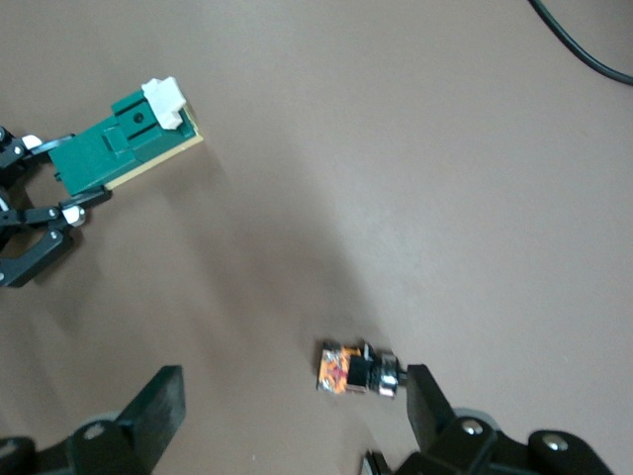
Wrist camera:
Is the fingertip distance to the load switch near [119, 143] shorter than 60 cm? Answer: Yes.
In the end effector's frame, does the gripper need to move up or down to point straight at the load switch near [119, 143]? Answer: Up.
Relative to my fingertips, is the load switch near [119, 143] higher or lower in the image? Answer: Higher.
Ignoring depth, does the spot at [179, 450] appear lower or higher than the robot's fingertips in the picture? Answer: Lower.
